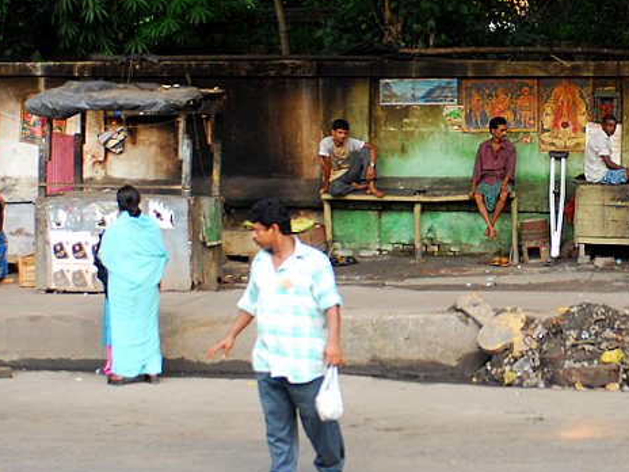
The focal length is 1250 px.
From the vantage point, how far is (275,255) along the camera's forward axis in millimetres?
6383

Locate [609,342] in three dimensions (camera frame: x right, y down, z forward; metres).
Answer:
(2.16, 0.79, 9.04)

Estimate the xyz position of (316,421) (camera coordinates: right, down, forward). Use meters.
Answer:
(0.01, 0.94, 6.42)

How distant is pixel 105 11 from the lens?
561 inches

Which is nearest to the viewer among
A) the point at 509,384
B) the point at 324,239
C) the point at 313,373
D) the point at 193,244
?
the point at 313,373

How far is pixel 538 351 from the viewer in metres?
9.23

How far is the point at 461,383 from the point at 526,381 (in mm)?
531

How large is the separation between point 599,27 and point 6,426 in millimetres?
10227

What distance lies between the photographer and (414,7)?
47.1 ft

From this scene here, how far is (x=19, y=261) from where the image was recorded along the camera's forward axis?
12504 millimetres

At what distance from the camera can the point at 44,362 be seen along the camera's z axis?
34.2 feet

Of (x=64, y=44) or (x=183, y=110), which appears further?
(x=64, y=44)

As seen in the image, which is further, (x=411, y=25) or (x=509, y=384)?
(x=411, y=25)

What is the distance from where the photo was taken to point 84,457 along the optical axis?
7363 millimetres

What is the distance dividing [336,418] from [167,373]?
3.91 m

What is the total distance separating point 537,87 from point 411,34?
1.81m

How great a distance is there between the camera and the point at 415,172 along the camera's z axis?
46.1 feet

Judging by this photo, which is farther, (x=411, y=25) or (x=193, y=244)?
(x=411, y=25)

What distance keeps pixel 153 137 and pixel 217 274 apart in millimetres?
1919

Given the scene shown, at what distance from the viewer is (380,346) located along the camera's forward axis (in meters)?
9.96

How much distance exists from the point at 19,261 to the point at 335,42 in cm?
503

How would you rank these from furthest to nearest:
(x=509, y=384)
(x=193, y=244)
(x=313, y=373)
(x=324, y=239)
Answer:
(x=324, y=239) → (x=193, y=244) → (x=509, y=384) → (x=313, y=373)

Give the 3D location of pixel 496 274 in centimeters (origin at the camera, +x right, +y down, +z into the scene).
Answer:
(182, 39, 1237)
